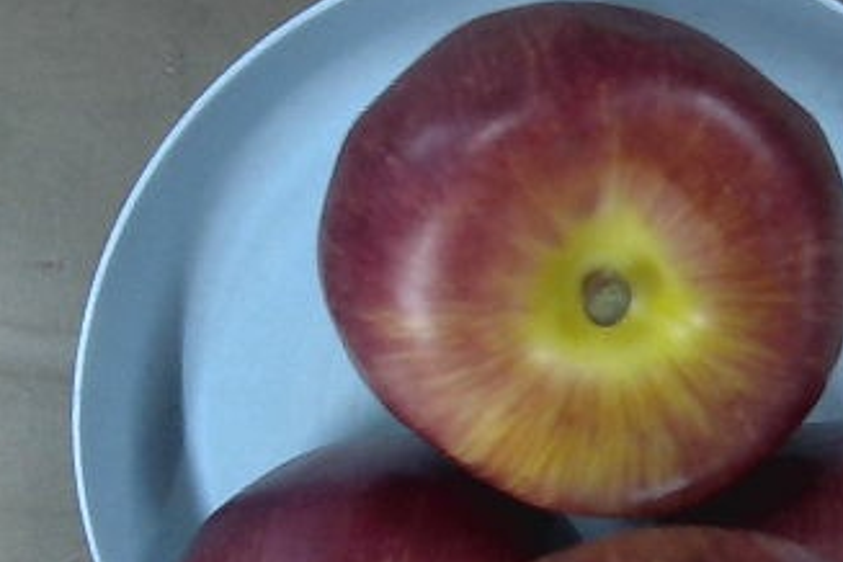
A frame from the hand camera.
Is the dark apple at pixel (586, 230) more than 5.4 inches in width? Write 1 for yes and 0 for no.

0

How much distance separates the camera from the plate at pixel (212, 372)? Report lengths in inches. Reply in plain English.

Roughly 8.9 inches from the viewpoint.

